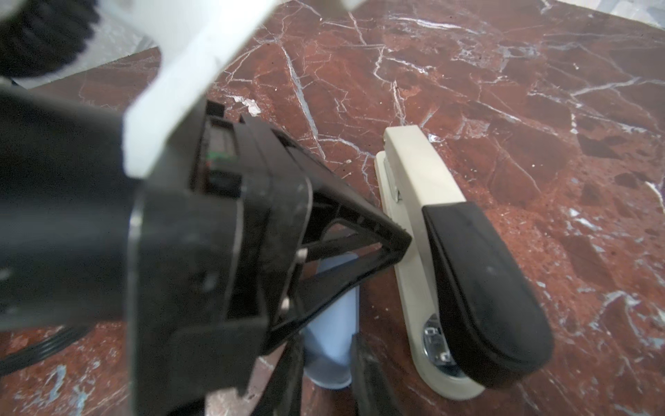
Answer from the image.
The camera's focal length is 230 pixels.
does the gripper's pointing line pass within 2 cm of the small light-blue stapler at (334, 334)
Return a boolean. True
Estimate the camera's range to the black handle at (432, 222). Report lengths in centimetres. Approximately 10.4 cm.
Approach-axis distance from fingertips to the small light-blue stapler at (334, 334), please. Report lengths in centimetres. Approximately 0.9 cm.
Should the end effector go left or right so it's aligned with the black handle at (432, 222)? Right.
